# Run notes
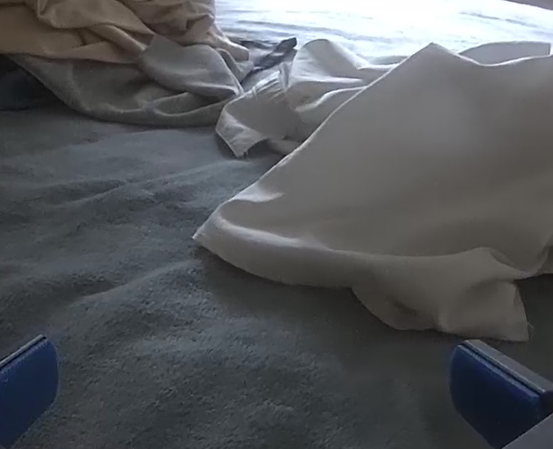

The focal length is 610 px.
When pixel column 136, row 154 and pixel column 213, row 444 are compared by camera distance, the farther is pixel column 136, row 154.
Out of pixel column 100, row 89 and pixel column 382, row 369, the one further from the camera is pixel column 100, row 89.
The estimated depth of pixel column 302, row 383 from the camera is 27.8 cm.
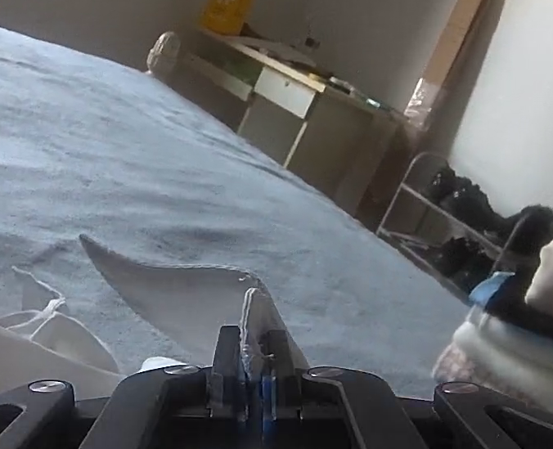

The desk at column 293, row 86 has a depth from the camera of 195.2 cm.
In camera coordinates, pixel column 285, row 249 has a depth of 76.5 cm.
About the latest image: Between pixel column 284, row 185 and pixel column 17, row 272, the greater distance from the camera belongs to pixel column 284, row 185.
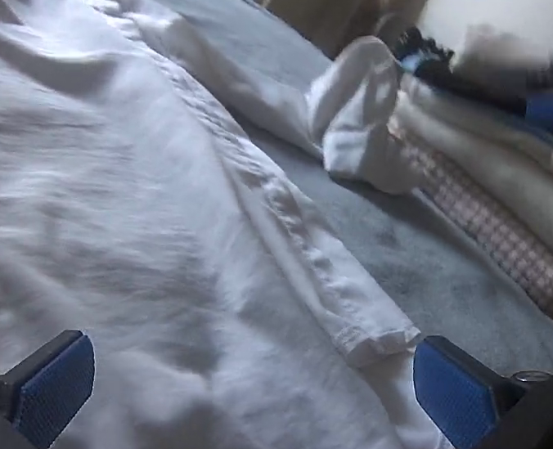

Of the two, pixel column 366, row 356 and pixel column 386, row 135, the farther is pixel column 386, row 135.
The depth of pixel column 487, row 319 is 44.2 cm.
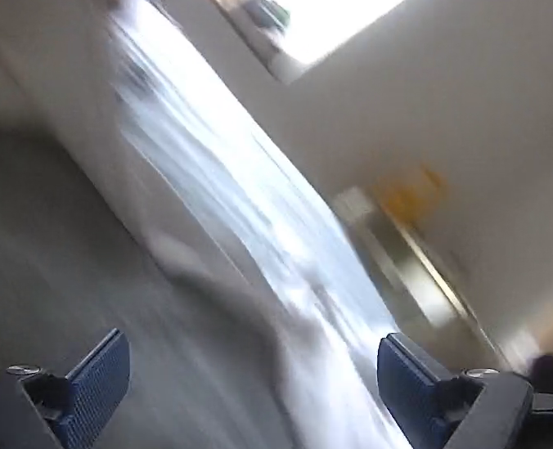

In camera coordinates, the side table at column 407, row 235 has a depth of 247.0 cm.
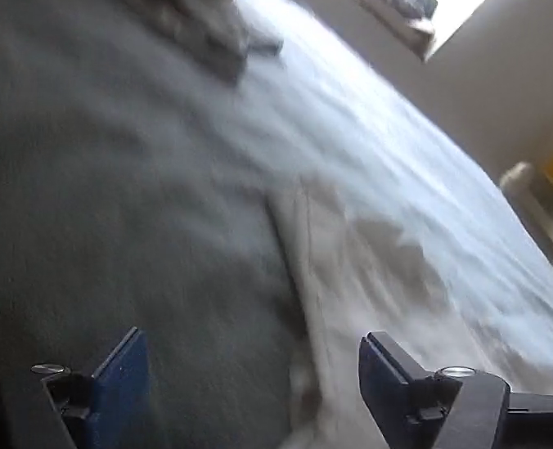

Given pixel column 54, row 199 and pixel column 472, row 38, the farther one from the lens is pixel column 472, row 38.
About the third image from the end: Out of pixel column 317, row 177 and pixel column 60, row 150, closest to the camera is pixel column 60, row 150.
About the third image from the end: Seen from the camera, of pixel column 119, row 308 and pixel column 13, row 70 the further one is pixel column 13, row 70.
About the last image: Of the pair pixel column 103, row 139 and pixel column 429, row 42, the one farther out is pixel column 429, row 42.
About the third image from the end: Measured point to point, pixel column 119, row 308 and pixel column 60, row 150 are 11.6 cm apart.
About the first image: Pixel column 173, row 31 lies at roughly 66.5 cm from the camera.
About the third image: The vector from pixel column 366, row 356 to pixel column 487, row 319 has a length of 17.7 cm.
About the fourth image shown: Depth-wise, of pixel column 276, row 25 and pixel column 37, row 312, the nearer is pixel column 37, row 312.
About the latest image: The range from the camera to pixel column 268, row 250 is 35.2 cm.
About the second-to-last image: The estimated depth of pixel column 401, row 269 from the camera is 238.4 cm.
